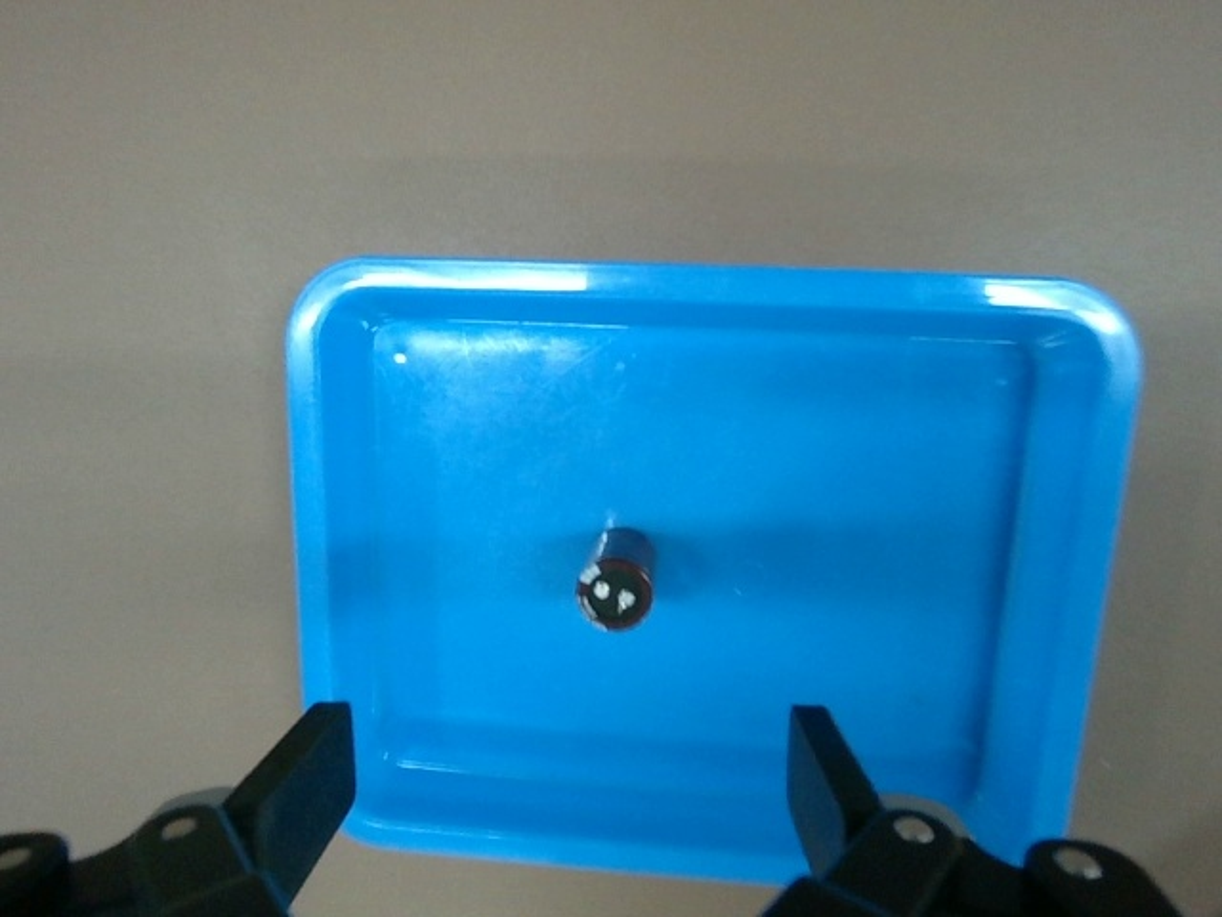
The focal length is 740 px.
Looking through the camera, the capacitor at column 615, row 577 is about 28.0 centimeters away.
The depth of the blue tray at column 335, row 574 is 31.9 centimeters.
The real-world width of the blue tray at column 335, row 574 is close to 33.1 centimeters.
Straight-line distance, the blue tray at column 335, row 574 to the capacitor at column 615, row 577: 12.7 centimeters.
